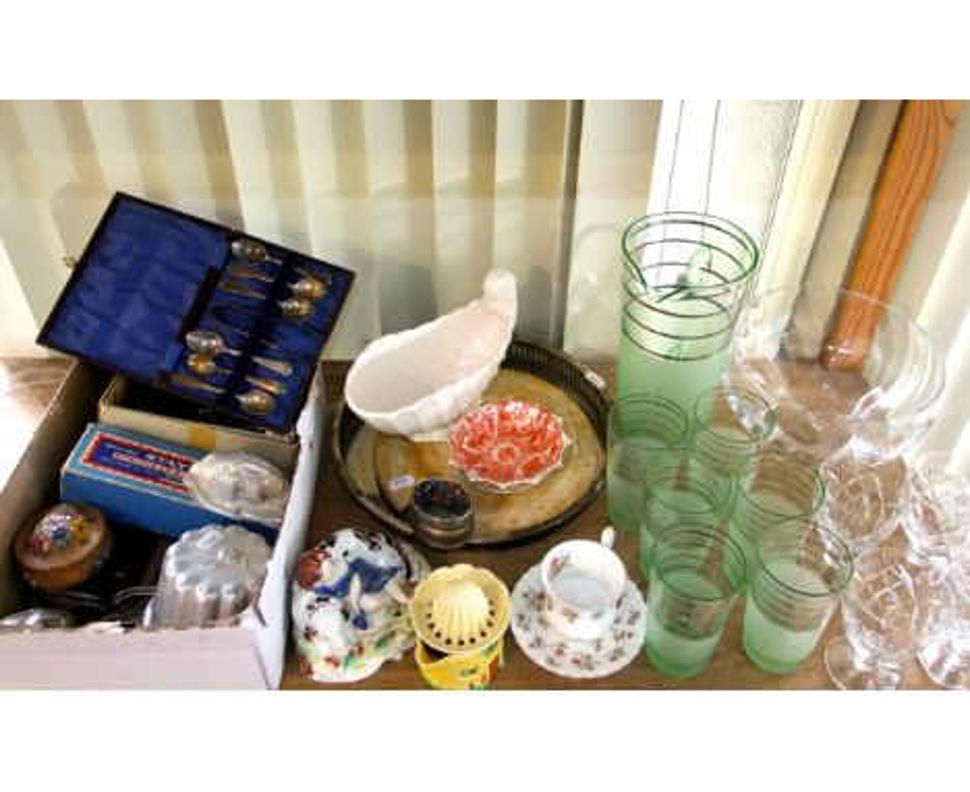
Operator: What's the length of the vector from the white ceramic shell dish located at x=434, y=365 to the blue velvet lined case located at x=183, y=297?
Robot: About 29.4 cm.
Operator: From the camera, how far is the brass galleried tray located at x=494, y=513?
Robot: The depth is 156.0 cm.
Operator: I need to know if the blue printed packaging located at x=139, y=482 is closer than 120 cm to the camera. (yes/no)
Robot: no
